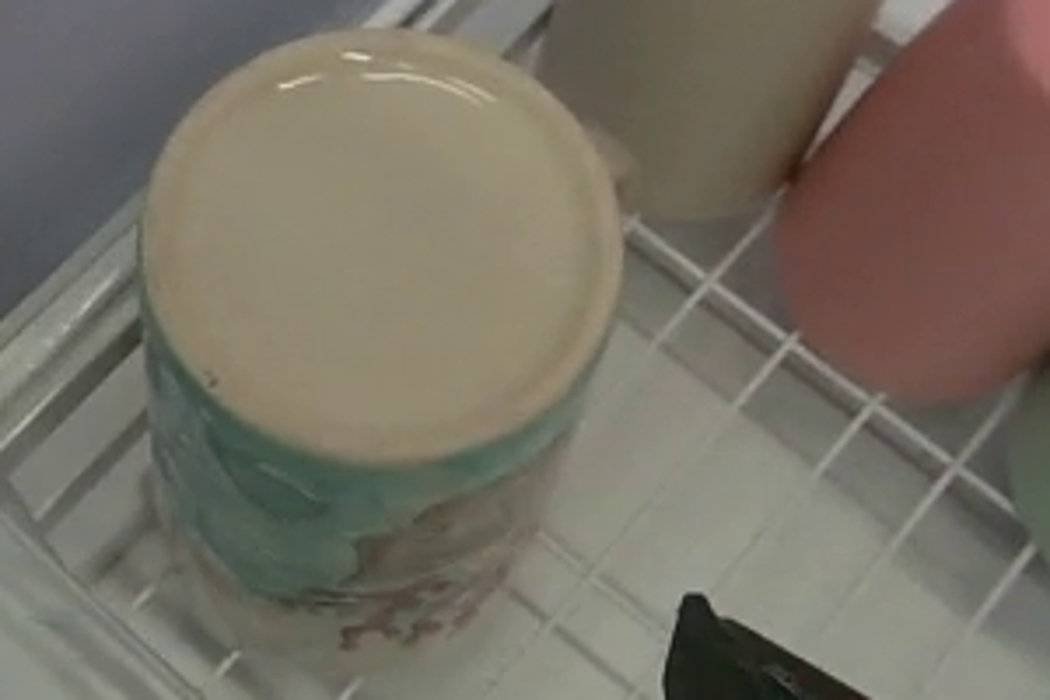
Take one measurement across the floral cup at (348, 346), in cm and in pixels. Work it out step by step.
Physical span ≈ 6.9 cm
Opposite edges: (145, 346), (607, 346)
Span in the image = 607 - 145 = 462 px
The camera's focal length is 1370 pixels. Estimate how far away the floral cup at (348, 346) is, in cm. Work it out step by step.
Depth = focal length × physical span / span in the image = 1370 × 6.9 / 462 = 20.5 cm
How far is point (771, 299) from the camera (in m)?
0.397
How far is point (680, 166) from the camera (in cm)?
33.7
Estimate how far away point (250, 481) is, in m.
0.216
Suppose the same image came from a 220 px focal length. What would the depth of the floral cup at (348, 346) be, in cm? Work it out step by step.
Depth = focal length × physical span / span in the image = 220 × 6.9 / 462 = 3.3 cm
